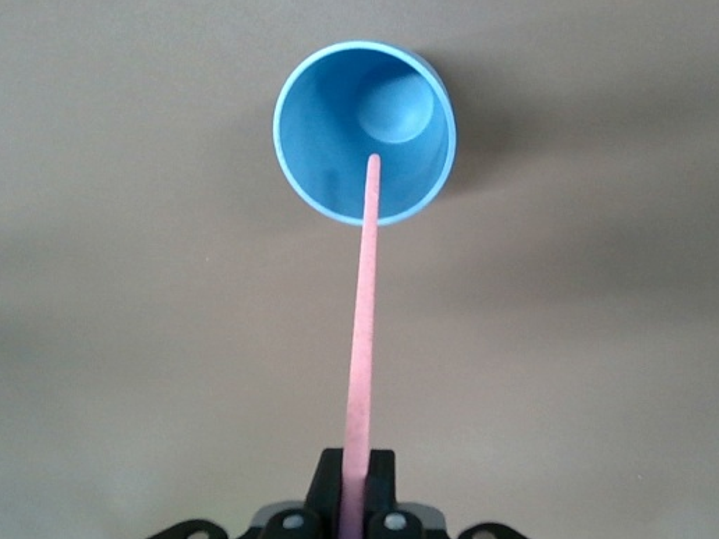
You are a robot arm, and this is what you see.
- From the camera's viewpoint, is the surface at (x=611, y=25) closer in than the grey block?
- I don't see the grey block anywhere in the frame.
- What's the camera's distance to the chopstick?
- around 19.1 cm
- What distance separates the surface at (x=135, y=92) from the surface at (x=163, y=60)?
- around 2.9 cm
